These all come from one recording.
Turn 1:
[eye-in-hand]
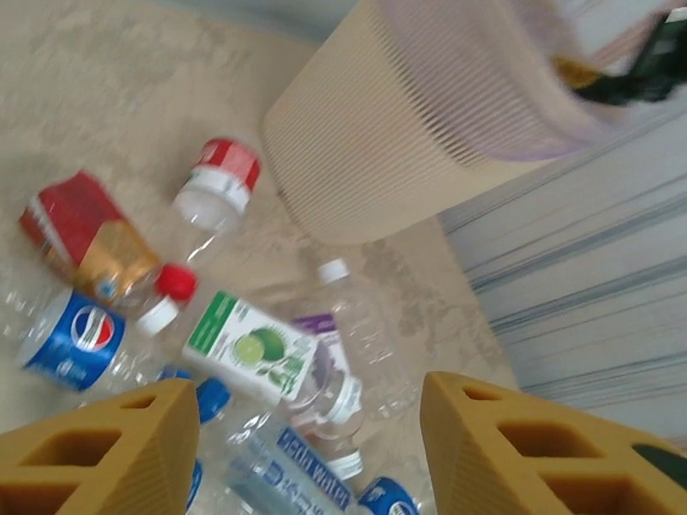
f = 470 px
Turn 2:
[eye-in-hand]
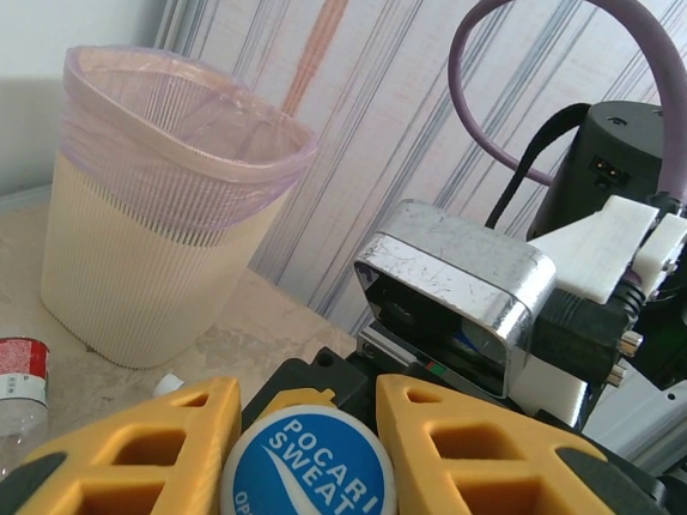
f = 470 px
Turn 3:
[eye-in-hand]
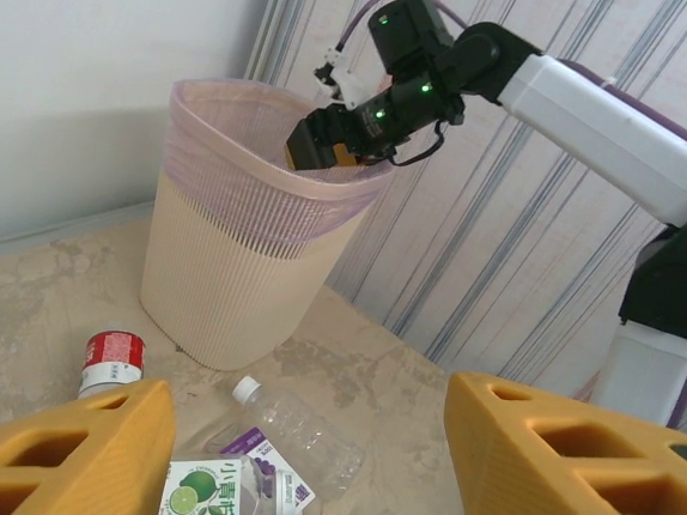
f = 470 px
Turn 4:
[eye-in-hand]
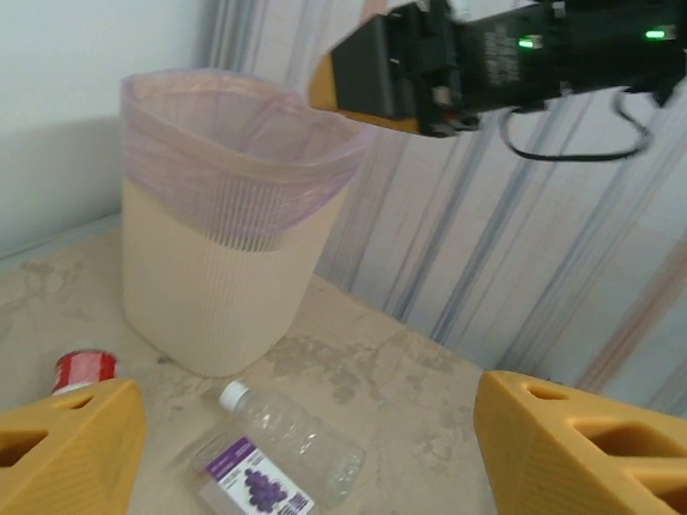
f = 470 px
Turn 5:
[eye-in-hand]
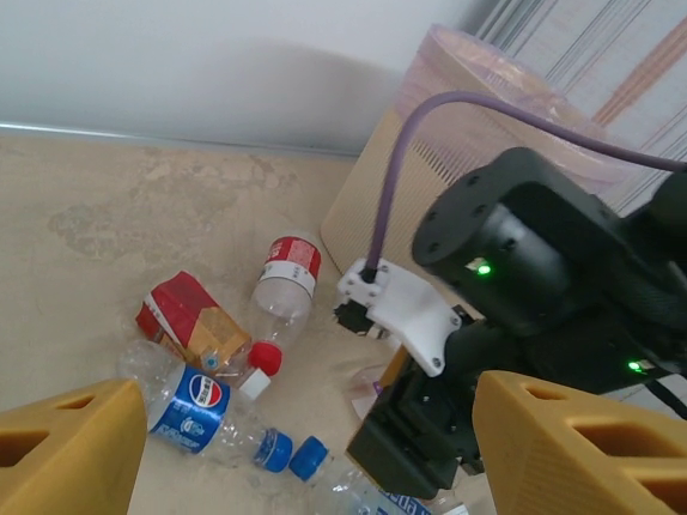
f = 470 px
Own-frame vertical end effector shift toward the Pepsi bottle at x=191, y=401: down
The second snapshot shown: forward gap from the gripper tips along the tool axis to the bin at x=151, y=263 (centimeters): 33.3
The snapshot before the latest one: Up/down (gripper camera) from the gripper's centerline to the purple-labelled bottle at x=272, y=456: down
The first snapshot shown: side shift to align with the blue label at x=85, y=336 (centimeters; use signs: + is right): -13.7
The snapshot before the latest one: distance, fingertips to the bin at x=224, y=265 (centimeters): 38.3
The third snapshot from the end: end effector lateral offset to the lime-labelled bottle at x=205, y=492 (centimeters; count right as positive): -8.6
